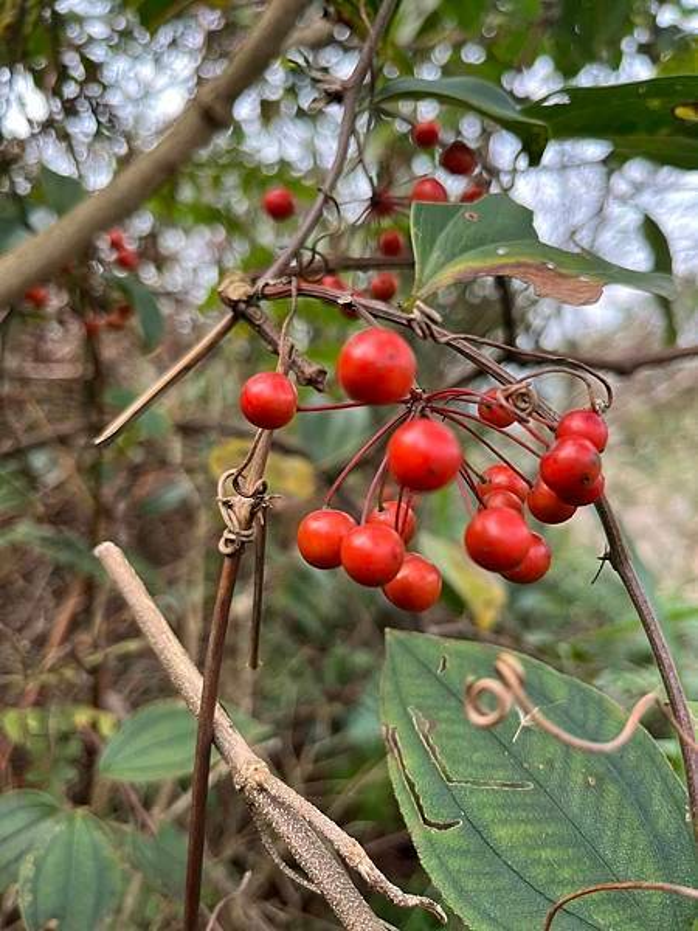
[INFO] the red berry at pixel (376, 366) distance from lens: 154 mm
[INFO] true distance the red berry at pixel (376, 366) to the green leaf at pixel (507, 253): 39 mm
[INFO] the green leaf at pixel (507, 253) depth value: 182 mm
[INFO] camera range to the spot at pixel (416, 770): 182 mm
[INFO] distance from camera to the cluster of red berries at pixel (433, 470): 160 mm
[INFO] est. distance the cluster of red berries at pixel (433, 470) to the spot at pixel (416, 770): 48 mm
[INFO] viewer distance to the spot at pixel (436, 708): 190 mm
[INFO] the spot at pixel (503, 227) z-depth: 189 mm
